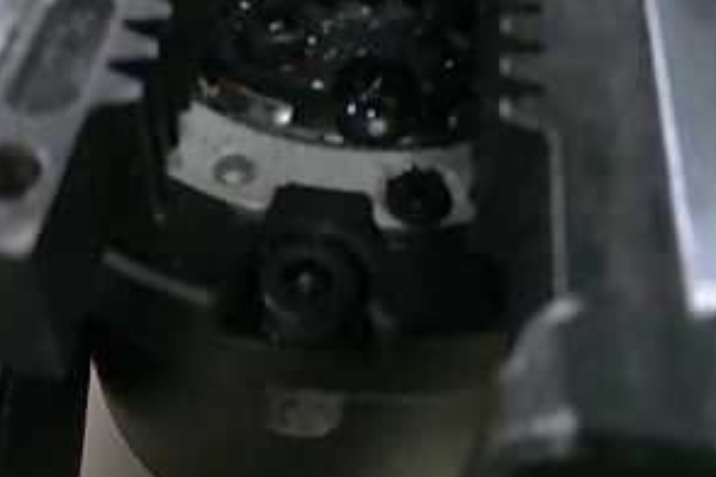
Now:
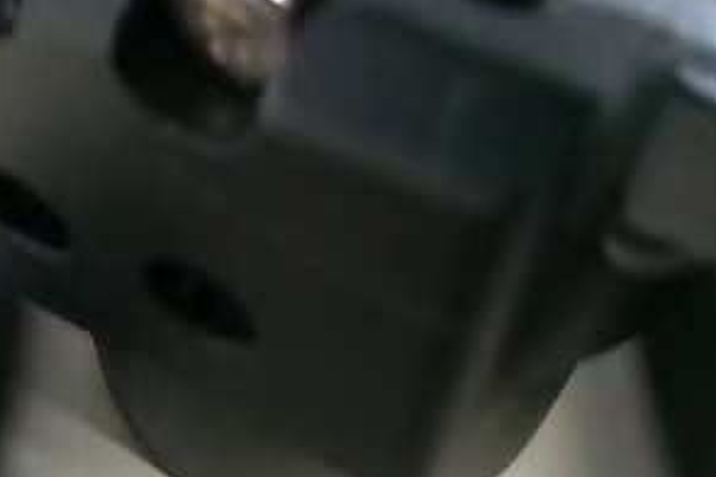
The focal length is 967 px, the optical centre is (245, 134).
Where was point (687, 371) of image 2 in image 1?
on the gripper
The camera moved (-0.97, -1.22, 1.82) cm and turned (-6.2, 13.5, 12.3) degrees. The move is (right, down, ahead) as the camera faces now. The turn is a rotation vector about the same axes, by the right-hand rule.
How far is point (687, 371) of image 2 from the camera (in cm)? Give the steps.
Same point in image 1: it moves with the camera, so can't triangulate
Estimated depth: about 7.1 cm
